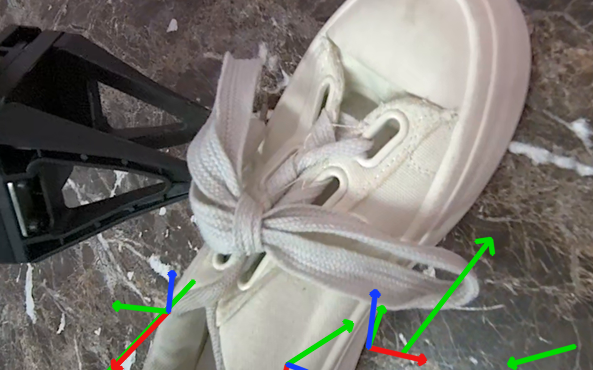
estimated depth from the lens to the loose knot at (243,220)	18.0 cm
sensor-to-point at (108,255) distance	37.4 cm
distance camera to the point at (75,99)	26.4 cm
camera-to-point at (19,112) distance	21.3 cm
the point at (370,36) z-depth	18.4 cm
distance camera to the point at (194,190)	19.0 cm
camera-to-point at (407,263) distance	18.3 cm
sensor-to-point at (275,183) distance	19.3 cm
